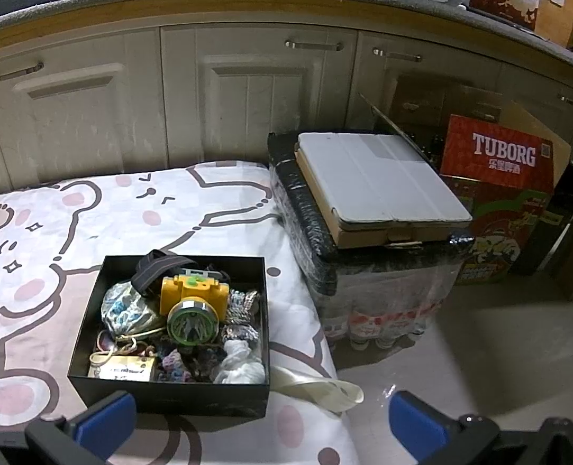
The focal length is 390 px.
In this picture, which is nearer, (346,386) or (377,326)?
(346,386)

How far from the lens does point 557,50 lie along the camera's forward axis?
68.4 cm

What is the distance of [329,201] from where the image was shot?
0.488 meters

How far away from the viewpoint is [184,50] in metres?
0.625

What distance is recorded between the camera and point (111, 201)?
0.652 m

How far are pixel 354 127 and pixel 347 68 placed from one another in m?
0.131

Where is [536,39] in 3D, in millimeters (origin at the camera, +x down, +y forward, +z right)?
(-467, 685, 565)

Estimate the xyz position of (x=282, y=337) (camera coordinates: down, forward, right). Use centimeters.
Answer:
(12.6, 46.4, -0.4)

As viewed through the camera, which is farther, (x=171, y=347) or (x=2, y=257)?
(x=2, y=257)

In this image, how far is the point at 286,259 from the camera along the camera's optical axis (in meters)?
0.572

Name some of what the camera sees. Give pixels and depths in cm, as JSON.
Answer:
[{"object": "pale strap", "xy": [321, 388], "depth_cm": 39.6}]

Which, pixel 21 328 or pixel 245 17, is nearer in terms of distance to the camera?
pixel 21 328

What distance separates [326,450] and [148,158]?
0.619 metres

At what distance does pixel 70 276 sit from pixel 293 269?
1.063ft

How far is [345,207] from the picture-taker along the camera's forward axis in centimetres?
47.5

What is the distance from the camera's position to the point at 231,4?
56.7 cm

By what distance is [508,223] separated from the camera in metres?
0.696

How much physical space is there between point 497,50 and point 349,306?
0.641 m
